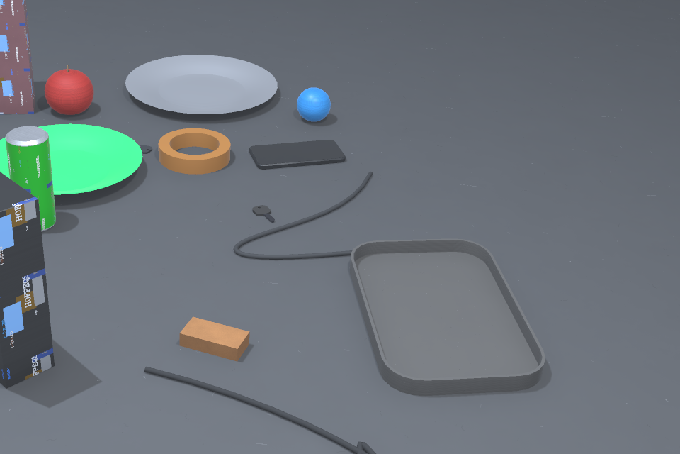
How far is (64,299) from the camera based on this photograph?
1194 millimetres

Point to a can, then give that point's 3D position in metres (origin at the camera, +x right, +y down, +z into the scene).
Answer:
[32,168], at (-0.391, -0.074, 1.266)

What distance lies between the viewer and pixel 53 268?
124.9cm

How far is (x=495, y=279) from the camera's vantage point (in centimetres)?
128.8

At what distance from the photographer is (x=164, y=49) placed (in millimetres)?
1910

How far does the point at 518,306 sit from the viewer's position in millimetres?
1211

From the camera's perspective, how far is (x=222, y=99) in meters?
1.717

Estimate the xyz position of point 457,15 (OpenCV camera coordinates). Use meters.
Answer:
(0.261, -0.466, 2.203)

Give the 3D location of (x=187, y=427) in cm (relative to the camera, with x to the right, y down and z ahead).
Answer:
(-15.6, 20.5, 102.0)

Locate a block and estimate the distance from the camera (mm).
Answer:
[214, 338], 1120 mm

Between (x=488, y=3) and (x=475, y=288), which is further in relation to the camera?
(x=488, y=3)

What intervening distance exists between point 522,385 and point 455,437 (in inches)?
4.55

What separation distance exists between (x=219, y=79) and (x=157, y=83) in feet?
0.365

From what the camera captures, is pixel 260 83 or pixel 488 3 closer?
pixel 260 83

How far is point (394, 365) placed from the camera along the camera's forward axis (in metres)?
1.125

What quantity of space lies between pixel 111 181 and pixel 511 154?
640mm

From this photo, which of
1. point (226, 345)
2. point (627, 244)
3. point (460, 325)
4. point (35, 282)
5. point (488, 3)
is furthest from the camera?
point (488, 3)

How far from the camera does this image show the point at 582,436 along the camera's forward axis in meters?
1.050

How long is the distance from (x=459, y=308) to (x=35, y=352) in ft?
1.648
